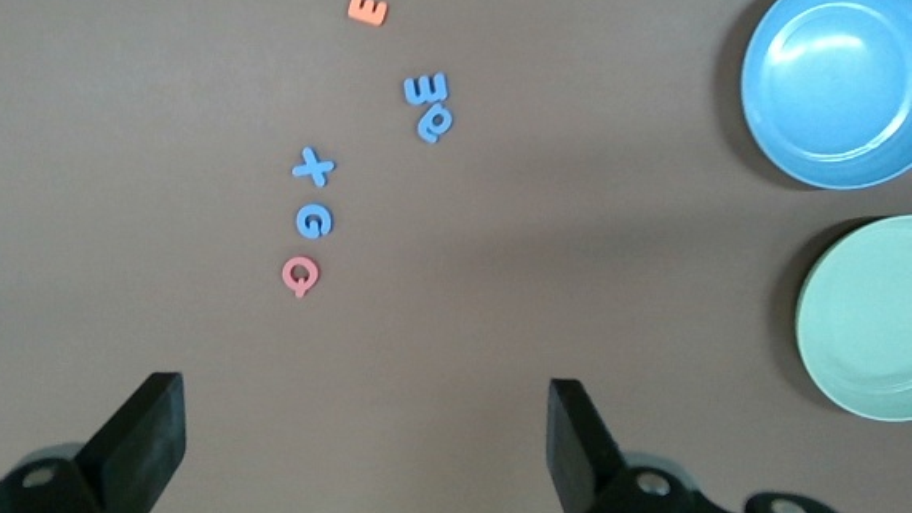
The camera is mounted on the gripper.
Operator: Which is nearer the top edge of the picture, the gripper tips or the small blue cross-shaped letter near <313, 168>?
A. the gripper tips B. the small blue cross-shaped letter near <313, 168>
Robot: B. the small blue cross-shaped letter near <313, 168>
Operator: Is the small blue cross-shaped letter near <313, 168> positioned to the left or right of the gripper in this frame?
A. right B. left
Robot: B. left
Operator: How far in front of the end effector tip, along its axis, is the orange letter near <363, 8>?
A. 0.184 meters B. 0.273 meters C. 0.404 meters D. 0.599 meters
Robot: C. 0.404 meters
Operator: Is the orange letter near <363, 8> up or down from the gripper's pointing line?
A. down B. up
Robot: B. up
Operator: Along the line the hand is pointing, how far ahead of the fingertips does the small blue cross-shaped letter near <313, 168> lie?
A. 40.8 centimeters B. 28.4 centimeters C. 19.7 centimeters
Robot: A. 40.8 centimeters
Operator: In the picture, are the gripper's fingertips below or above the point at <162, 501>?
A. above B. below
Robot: A. above
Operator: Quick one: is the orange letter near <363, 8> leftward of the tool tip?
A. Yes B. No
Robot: A. Yes
